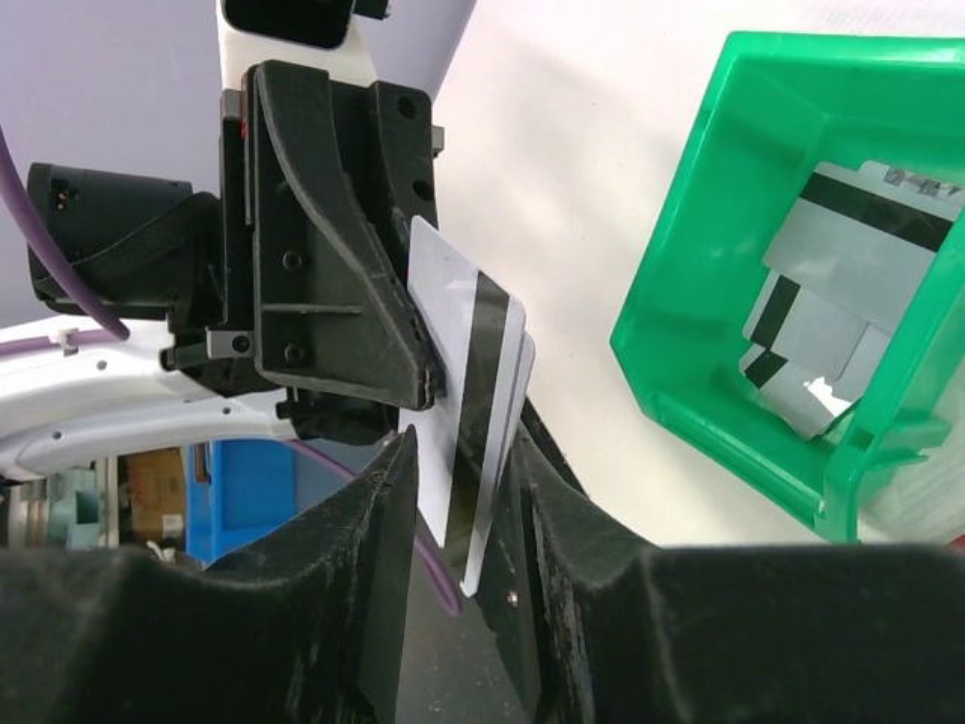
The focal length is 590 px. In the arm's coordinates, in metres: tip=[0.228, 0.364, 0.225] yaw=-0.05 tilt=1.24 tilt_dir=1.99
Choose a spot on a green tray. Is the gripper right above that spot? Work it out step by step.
Green tray: pixel (792, 101)
Going straight down, the gripper lands at: (462, 443)
Offset right in the picture ~ 0.015 m
Offset up in the picture ~ 0.147 m
Picture right, in the arm's axes = (cos(yaw), sin(yaw)) = (cos(-0.05), sin(-0.05)) = (0.999, -0.050)
Picture up, in the arm's axes = (-sin(yaw), cos(yaw)) = (0.050, 0.999)
Move = offset right * picture right + offset up * picture up = 0.015 * (0.999, -0.050) + 0.147 * (0.050, 0.999) = (0.022, 0.146) m
Target = tip + move = (0.228, 0.364) + (0.022, 0.146) = (0.250, 0.510) m
Length of the move = sqrt(0.022**2 + 0.146**2) = 0.148 m
Lined up (within 0.02 m)? 0.148 >= 0.02, so no
